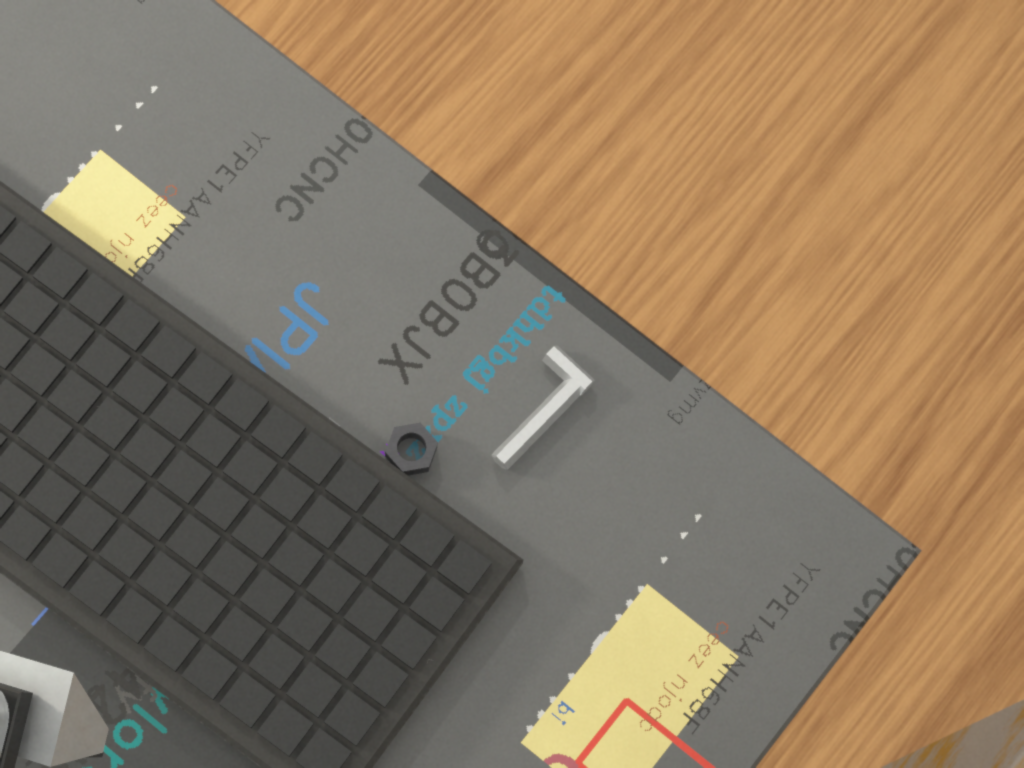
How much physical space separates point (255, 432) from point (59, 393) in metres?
0.082

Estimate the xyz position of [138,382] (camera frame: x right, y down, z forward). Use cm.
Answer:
(-15.4, -0.1, 96.4)

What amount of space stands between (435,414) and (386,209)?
9.3 centimetres

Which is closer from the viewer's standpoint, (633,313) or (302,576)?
(302,576)

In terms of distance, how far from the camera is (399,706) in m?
0.939

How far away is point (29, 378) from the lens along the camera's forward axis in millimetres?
962

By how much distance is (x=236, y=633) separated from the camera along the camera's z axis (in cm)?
94.0

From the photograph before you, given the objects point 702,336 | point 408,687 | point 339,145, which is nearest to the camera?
point 408,687

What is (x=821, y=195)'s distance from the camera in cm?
202.7

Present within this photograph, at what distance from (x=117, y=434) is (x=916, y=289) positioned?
1.173m

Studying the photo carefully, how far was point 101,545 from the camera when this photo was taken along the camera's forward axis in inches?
37.36

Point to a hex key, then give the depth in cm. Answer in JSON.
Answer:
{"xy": [547, 409], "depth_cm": 98.0}

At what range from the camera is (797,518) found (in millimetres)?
982

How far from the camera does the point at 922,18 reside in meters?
2.075

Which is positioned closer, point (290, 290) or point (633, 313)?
point (290, 290)

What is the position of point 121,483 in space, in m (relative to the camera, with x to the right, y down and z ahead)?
(-0.159, 0.041, 0.953)

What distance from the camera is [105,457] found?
95.5 cm

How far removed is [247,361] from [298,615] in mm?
110
